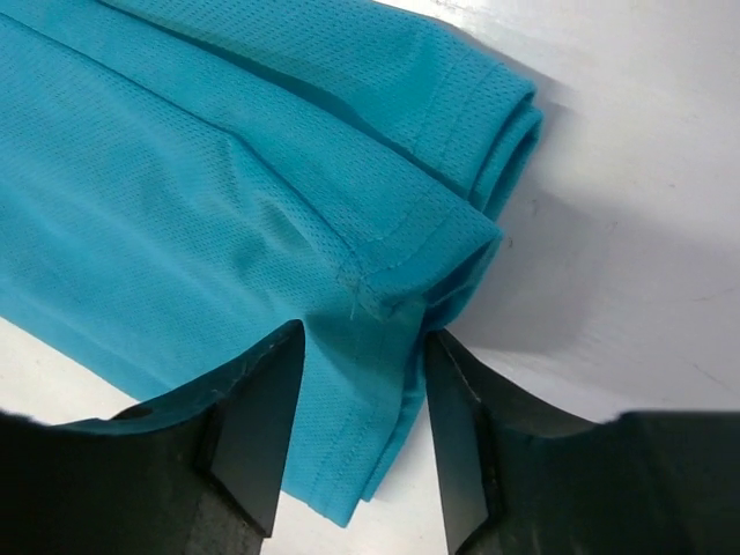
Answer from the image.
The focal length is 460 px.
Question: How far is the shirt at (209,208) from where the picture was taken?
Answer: It's 14.2 cm away.

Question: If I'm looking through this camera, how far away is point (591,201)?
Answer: Close to 11.3 cm.

